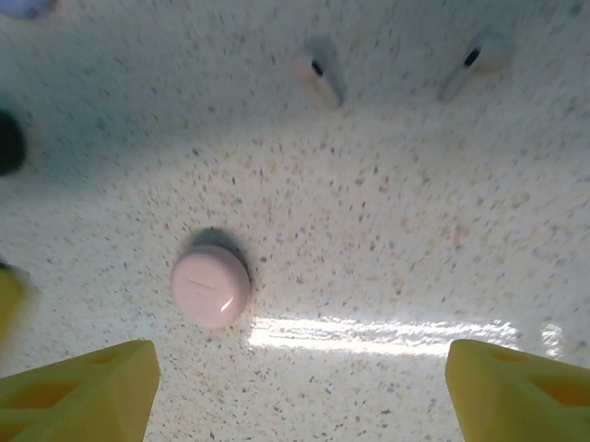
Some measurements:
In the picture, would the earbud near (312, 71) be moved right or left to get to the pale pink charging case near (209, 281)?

left

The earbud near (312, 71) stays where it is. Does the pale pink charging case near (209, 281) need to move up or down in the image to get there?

up

